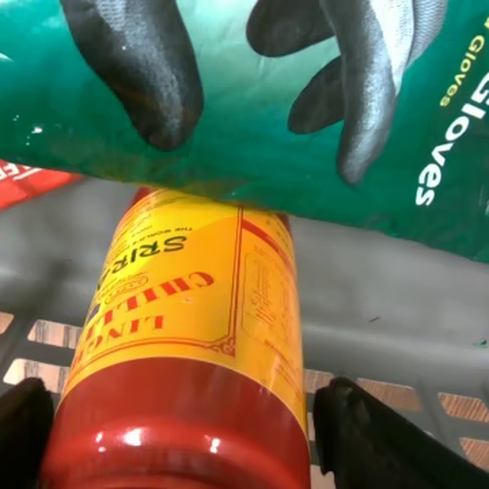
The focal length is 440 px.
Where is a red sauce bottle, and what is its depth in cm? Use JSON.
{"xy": [181, 414], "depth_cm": 7.1}
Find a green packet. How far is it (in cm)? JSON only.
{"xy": [401, 117], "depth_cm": 10.3}
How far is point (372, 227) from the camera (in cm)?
12.3
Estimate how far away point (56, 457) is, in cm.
7.3
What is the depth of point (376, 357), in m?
0.201
